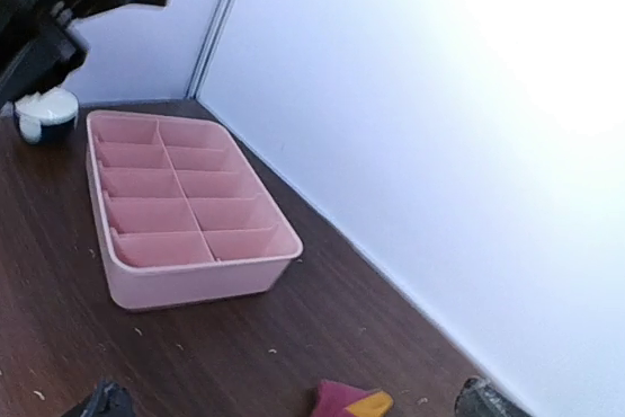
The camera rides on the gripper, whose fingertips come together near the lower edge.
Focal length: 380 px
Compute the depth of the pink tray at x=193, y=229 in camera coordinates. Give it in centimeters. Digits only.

45.5

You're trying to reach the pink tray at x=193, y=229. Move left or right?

left

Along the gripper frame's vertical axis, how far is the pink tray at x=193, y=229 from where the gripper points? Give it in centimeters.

down 12.4

